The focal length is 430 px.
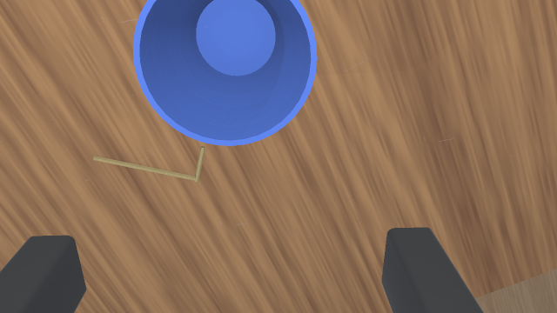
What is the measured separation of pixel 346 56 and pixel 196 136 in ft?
0.470

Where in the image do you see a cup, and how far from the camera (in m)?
(225, 65), 0.303 m

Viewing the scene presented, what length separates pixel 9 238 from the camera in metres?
0.352

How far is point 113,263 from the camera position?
1.198 feet

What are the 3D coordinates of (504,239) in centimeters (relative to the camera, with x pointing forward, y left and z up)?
(37.4, -19.7, -7.3)

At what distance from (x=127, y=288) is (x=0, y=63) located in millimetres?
206

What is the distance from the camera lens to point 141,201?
0.345 metres

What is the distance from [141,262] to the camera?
36.6cm

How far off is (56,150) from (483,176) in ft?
1.108

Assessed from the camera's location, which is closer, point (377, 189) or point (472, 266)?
point (377, 189)

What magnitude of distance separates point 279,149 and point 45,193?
18.8cm

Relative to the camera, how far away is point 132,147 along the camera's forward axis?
0.327 meters

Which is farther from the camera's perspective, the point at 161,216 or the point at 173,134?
the point at 161,216

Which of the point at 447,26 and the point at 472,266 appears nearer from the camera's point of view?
the point at 447,26

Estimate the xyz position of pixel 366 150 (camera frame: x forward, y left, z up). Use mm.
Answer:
(337, -69, 4)

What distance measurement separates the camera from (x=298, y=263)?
374mm

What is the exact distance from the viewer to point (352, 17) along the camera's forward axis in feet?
0.980

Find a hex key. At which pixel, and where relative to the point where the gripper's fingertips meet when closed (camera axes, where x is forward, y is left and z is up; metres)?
[158, 170], offset (0.209, 0.080, 0.018)

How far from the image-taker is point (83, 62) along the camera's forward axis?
11.88 inches
